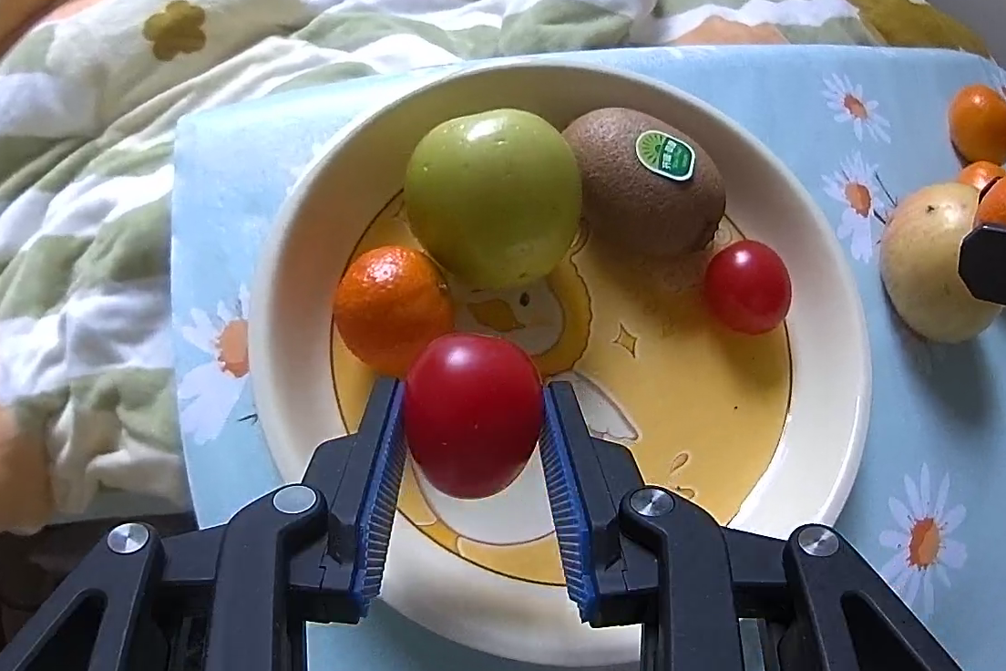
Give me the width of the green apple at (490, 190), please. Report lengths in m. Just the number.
0.052
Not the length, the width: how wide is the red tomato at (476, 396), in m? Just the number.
0.028
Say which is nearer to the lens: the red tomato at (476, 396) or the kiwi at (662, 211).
red tomato
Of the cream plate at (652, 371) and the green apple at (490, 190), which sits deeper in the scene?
cream plate
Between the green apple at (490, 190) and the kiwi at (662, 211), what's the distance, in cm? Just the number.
6.0
